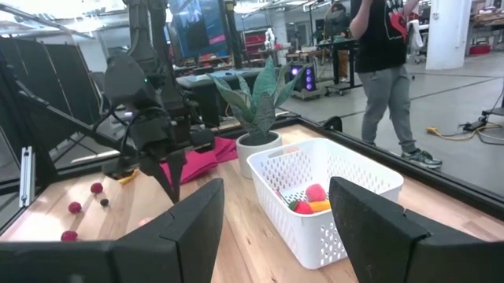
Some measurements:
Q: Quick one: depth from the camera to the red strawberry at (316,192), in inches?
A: 16.1 inches
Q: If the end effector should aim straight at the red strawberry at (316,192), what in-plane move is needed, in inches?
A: right: 3.6 inches and down: 6.4 inches
